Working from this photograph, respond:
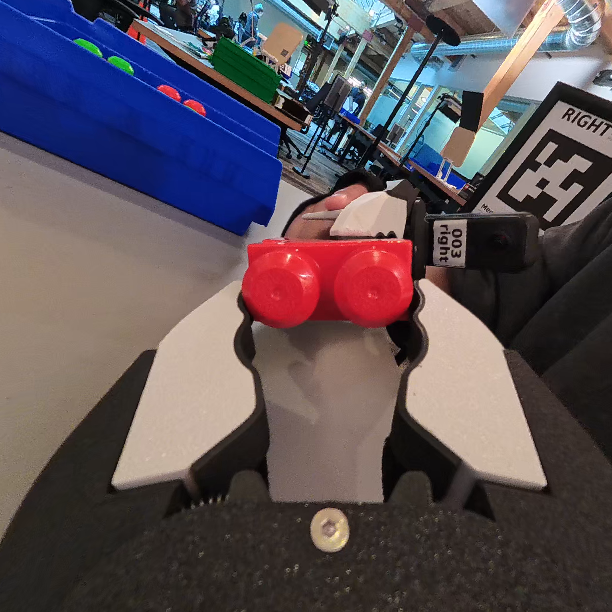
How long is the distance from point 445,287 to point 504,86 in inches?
174.99

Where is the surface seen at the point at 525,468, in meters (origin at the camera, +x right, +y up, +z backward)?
(0.042, -0.031, -0.057)

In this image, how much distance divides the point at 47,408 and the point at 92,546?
0.142 m

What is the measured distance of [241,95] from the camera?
1.467 metres

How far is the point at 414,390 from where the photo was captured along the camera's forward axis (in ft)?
0.246

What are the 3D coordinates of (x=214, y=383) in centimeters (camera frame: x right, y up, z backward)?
(-2.2, -1.9, -8.1)

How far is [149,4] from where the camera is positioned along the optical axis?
13.671 ft

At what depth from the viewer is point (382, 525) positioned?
49 mm

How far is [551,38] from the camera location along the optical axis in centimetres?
348.9

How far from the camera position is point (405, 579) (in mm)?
43

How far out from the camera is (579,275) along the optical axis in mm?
340

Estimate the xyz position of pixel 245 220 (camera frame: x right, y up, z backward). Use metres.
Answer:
(-0.067, 0.100, -0.380)

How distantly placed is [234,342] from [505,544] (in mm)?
74

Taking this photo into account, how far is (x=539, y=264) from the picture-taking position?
382 millimetres

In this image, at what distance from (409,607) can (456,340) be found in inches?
2.52

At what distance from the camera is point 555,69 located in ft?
12.657

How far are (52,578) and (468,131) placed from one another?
2772 millimetres

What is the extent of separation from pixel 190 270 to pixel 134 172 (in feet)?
0.441
